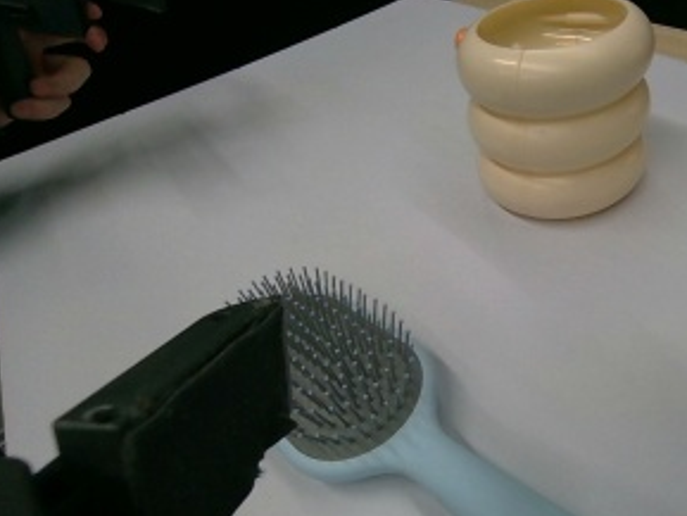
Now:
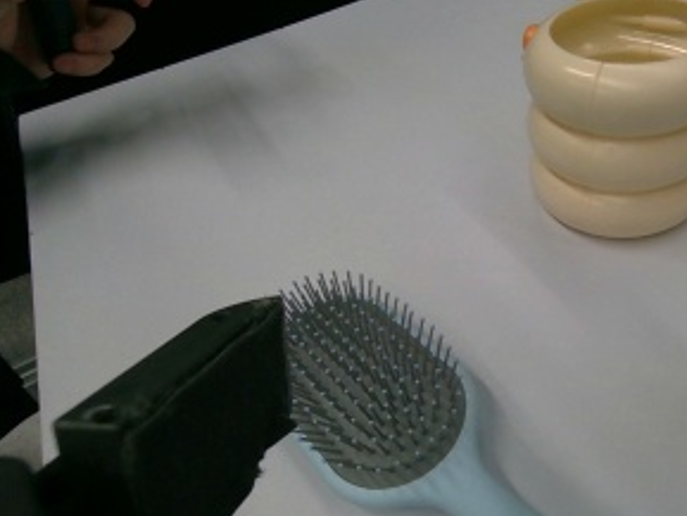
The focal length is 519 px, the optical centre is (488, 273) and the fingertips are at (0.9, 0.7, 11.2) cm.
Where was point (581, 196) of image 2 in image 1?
[523, 181]
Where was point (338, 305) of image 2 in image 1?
[295, 295]
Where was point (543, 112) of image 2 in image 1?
[478, 105]
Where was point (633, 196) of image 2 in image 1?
[571, 175]
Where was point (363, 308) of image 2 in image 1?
[318, 295]
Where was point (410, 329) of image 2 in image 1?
[364, 309]
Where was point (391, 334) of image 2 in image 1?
[345, 315]
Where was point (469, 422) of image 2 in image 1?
[426, 391]
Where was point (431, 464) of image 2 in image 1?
[391, 432]
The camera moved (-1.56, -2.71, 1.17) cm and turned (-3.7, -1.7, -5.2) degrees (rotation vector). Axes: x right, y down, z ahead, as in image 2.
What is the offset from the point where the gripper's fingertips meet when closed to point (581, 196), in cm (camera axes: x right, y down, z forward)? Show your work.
In image 1: (523, 181)
Lens distortion: small
Without the rotation = (523, 181) rotated by (3.7, 1.7, 5.2) degrees = (549, 150)
Parallax in y = 150 - 196 = -46 px
Pixels from centre = 150 - 273 = -123 px
Depth = (focal length · move down - pixels from centre · move ahead) / parallax = (519 · (-2.71) - (-123) · 1.17) / (-46) = (-1406.49 - (-143.91)) / (-46) = -1262.58 / (-46) = 27.4 cm
Right of the camera = (x - centre x) · depth / focal length = (581 - 488) · 27.4 / 519 = 4.9 cm
Down from the camera = (y - centre y) · depth / focal length = (196 - 273) · 27.4 / 519 = -4.1 cm
Offset = (right, down, depth) - fingertips = (4.9, -4.1, 27.4) - (0.9, 0.7, 11.2) = (4.0, -4.8, 16.2) cm
Between the fingers? no
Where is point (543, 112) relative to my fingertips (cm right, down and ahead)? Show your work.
In image 1: (478, 105)
Lens distortion: small
Without the rotation = (478, 105) rotated by (3.7, 1.7, 5.2) degrees = (511, 68)
Parallax in y = 68 - 112 = -44 px
Pixels from centre = 68 - 273 = -205 px
Depth = (focal length · move down - pixels from centre · move ahead) / parallax = (519 · (-2.71) - (-205) · 1.17) / (-44) = (-1406.49 - (-239.85)) / (-44) = -1166.64 / (-44) = 26.5 cm
Right of the camera = (x - centre x) · depth / focal length = (543 - 488) · 26.5 / 519 = 2.8 cm
Down from the camera = (y - centre y) · depth / focal length = (112 - 273) · 26.5 / 519 = -8.2 cm
Offset = (right, down, depth) - fingertips = (2.8, -8.2, 26.5) - (0.9, 0.7, 11.2) = (1.9, -8.9, 15.3) cm
Between the fingers? no
